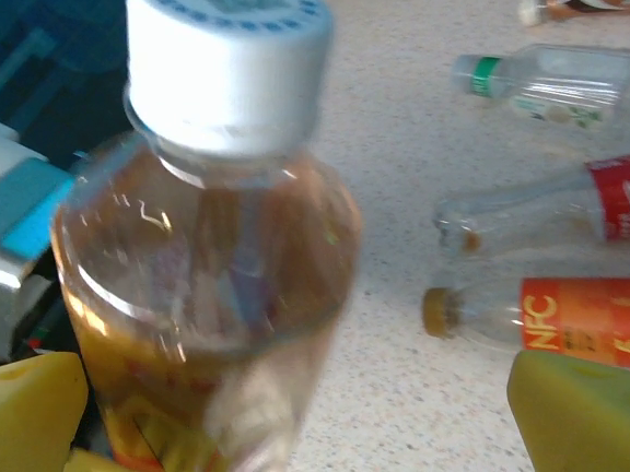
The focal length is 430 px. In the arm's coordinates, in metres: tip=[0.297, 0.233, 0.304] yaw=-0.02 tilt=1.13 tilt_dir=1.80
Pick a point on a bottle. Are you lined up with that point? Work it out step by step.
Bottle: pixel (580, 318)
Going straight down, the gripper lands at: (482, 469)
Offset right in the image ≈ 0.086 m
Offset up in the image ≈ 0.077 m
Image right, in the arm's axes = (cos(yaw), sin(yaw)) = (cos(-0.02), sin(-0.02)) = (1.000, -0.020)
Image up, in the arm's axes = (-sin(yaw), cos(yaw)) = (0.020, 1.000)
Move = offset right × image right + offset up × image up = 0.086 × (1.000, -0.020) + 0.077 × (0.020, 1.000) = (0.088, 0.075) m
New position = tip + move = (0.297, 0.233) + (0.088, 0.075) = (0.385, 0.308) m
Length of the move = √(0.088² + 0.075²) = 0.116 m
Lined up (within 0.02 m)? 0.116 ≥ 0.02, so no
